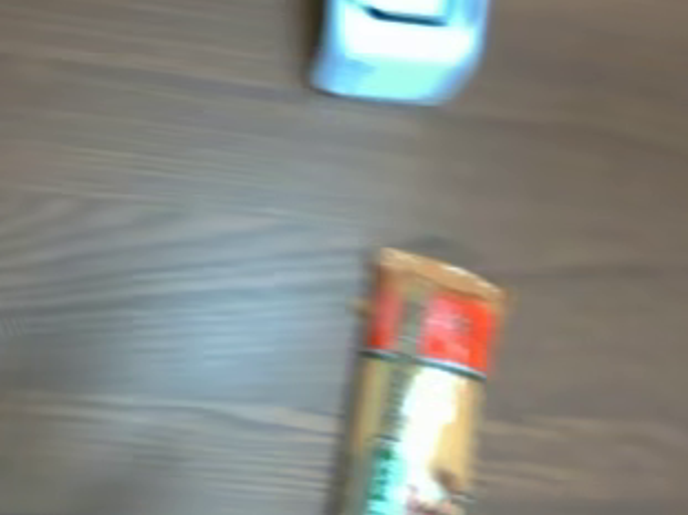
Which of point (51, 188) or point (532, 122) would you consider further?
point (532, 122)

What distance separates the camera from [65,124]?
442 mm

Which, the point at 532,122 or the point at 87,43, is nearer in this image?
the point at 87,43

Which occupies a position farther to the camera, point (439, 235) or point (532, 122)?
point (532, 122)

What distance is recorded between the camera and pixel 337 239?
1.587ft

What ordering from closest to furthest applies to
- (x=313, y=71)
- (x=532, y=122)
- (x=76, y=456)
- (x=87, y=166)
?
(x=76, y=456), (x=87, y=166), (x=313, y=71), (x=532, y=122)

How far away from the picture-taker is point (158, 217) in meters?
0.449

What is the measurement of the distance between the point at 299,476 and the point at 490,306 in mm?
164

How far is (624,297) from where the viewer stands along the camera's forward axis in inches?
21.51

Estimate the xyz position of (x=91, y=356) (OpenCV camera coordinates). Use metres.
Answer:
(-0.153, 0.060, 0.420)

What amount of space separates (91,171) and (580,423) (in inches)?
14.69

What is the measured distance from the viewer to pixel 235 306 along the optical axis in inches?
17.85

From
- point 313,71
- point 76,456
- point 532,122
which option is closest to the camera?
point 76,456

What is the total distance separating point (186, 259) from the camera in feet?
1.475

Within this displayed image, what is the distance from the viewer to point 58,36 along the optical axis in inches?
17.78

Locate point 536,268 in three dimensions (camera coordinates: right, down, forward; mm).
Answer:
(136, 9, 527)

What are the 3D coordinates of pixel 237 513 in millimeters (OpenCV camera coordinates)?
(-66, 158, 429)

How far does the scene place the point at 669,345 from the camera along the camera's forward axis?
550 millimetres

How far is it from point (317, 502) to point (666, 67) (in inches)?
17.04

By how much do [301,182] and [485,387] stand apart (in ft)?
0.615

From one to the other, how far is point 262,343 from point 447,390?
0.392ft

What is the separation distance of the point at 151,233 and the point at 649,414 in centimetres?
37.5

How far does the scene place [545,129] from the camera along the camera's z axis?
552 millimetres
